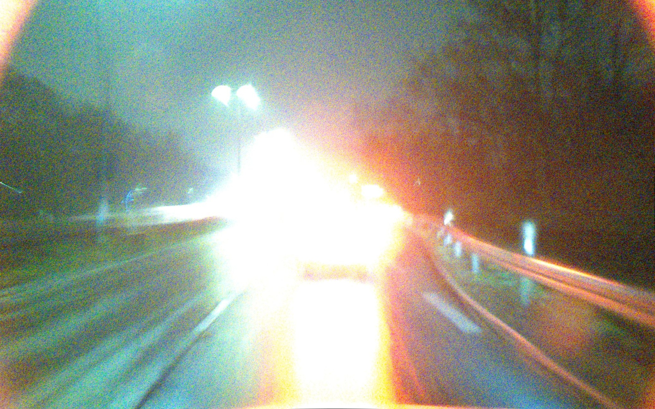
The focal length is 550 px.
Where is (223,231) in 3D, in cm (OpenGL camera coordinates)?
(-591, -154, -2973)

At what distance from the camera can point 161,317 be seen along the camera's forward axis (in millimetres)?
7318

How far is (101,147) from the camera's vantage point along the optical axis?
16790 millimetres

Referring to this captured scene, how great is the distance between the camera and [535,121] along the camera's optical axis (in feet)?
77.2

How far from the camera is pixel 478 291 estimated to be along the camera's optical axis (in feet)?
31.5

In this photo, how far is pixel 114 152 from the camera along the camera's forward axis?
55.1ft

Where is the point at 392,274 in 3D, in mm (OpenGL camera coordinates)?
(1246, -1474, -11614)

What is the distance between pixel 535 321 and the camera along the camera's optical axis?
7.11 m

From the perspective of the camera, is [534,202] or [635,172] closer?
[635,172]

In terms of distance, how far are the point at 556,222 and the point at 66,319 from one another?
11725 millimetres

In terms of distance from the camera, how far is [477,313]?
7854 mm

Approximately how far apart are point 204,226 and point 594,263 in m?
22.2

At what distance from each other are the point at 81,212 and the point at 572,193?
138 ft

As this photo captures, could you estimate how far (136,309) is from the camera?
7891mm

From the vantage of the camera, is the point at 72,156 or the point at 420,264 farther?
the point at 72,156

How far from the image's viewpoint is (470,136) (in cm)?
2729

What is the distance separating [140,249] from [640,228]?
1389 cm

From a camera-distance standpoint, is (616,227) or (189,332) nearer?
(189,332)

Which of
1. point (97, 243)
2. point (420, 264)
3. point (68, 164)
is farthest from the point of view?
point (68, 164)

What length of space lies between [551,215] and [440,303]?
24.5 ft

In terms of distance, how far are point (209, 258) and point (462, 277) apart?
6802mm

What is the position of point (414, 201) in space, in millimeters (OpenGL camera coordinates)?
(7800, -8, -52551)

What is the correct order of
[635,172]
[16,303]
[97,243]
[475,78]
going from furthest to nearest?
1. [475,78]
2. [97,243]
3. [635,172]
4. [16,303]
